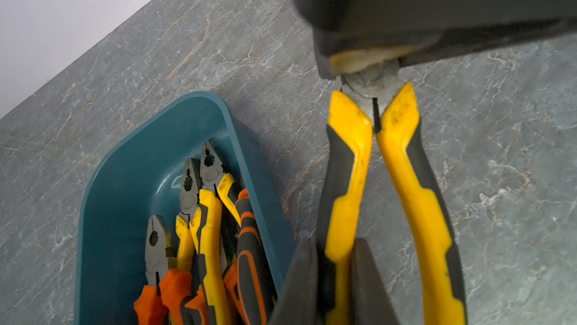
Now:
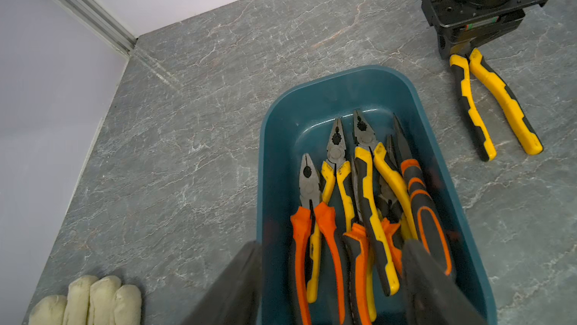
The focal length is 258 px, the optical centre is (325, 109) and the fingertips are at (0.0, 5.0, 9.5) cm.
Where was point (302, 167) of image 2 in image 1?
[149, 234]
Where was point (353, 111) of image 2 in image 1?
[202, 144]
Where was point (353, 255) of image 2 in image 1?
out of view
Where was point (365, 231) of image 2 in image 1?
[207, 293]
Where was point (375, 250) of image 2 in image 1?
[208, 318]
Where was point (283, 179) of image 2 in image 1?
[134, 256]
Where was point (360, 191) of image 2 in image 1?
[198, 247]
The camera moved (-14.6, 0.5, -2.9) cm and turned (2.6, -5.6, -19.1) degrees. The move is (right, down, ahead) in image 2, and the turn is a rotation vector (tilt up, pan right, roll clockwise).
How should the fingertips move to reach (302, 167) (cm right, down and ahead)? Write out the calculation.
Match in image 1: (149, 234)
Lens distortion: small
Corrected for the turn = (149, 234) rotated by (-2.6, 5.6, 19.1) degrees = (150, 182)
Shift in x = 150 - 302 = -152 px
Pixels from centre = 150 - 325 = -175 px
Depth = (focal length × move right - pixels from centre × move ahead) / shift = (258 × (-14.6) - (-175) × (-2.9)) / (-152) = (-3766.8 - 507.5) / (-152) = -4274.3 / (-152) = 28.1 cm
Right of the camera ≈ -2.5 cm
Down from the camera ≈ 5.9 cm
From the fingertips = (right, down, depth) - fingertips = (-2.5, 5.9, 28.1) - (0.0, 5.0, 9.5) = (-2.5, 0.9, 18.6) cm
Would the fingertips close on that exact spot? no
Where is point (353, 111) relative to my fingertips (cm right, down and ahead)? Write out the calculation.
Match in image 1: (202, 144)
Lens distortion: small
Corrected for the turn = (202, 144) rotated by (-2.6, 5.6, 19.1) degrees = (225, 117)
Shift in x = 225 - 353 = -128 px
Pixels from centre = 225 - 325 = -100 px
Depth = (focal length × move right - pixels from centre × move ahead) / shift = (258 × (-14.6) - (-100) × (-2.9)) / (-128) = (-3766.8 - 290) / (-128) = -4056.8 / (-128) = 31.7 cm
Right of the camera = (x - centre x) × depth / focal length = (353 - 325) × 31.7 / 258 = 3.4 cm
Down from the camera = (y - centre y) × depth / focal length = (111 - 109) × 31.7 / 258 = 0.2 cm
From the fingertips = (right, down, depth) - fingertips = (3.4, 0.2, 31.7) - (0.0, 5.0, 9.5) = (3.4, -4.8, 22.2) cm
Would the fingertips close on that exact spot? no
